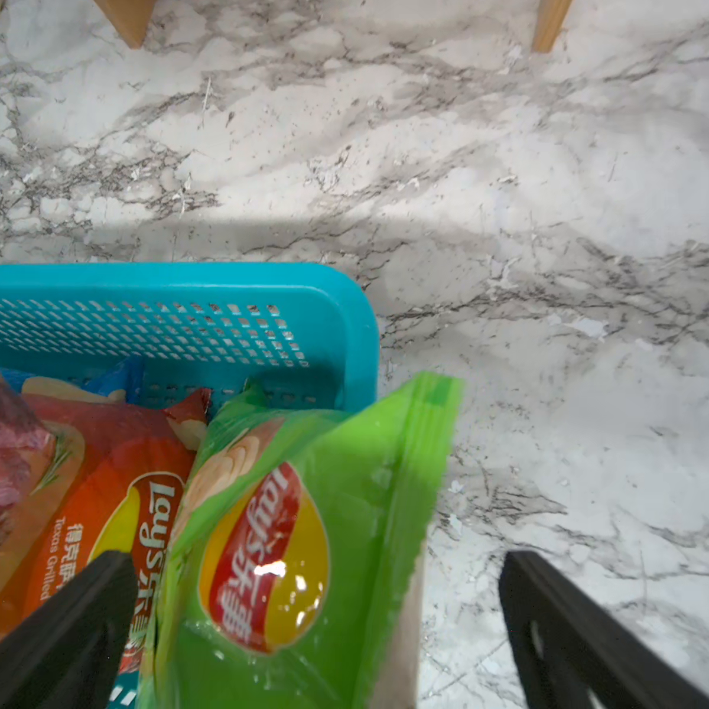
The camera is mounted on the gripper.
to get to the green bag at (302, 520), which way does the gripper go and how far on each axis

0.2 centimeters left, 2.1 centimeters up and 0.2 centimeters back, gripper frame.

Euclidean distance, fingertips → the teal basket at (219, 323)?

Around 14.9 centimeters, I'd say.

